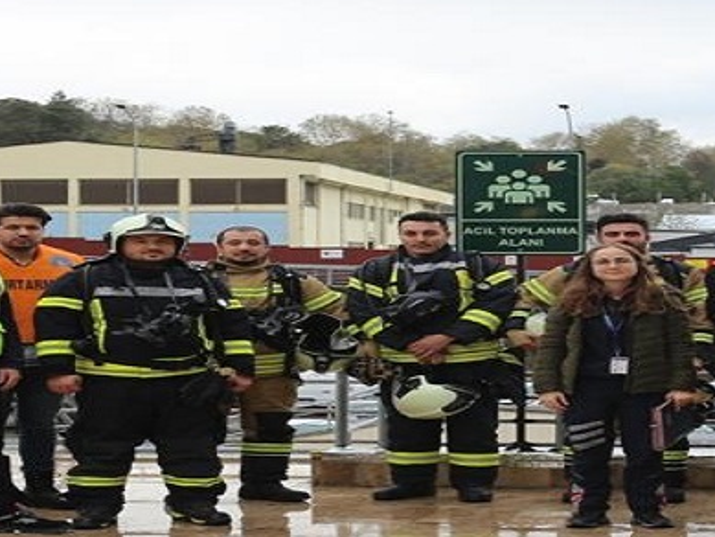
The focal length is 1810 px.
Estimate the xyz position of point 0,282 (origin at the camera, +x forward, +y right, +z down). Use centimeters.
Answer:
(896, -171, 7)

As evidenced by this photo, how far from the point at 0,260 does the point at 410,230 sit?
211cm

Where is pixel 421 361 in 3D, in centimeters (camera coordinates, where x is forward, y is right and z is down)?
(958, 34, 49)

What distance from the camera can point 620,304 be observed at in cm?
881

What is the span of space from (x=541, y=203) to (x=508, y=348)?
6.35 feet

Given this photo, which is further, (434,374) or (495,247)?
(495,247)

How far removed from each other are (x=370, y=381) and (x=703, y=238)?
135 feet

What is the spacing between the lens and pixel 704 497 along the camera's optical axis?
9.78 m

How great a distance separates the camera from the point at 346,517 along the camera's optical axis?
363 inches

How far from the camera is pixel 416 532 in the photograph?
340 inches

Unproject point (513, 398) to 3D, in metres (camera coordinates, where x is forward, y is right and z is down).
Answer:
(9.92, 0.86, 0.71)

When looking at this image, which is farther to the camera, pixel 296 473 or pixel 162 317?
pixel 296 473

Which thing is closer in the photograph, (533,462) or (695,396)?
(695,396)

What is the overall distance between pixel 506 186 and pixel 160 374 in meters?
3.27

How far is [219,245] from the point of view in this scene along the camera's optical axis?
1010 centimetres

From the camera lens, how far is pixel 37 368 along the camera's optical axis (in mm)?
9246

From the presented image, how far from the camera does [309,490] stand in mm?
10460

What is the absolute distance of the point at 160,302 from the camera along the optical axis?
898 centimetres

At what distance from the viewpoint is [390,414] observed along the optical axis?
992 centimetres

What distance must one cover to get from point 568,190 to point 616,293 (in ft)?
8.86

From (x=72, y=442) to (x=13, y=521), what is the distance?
0.47 metres
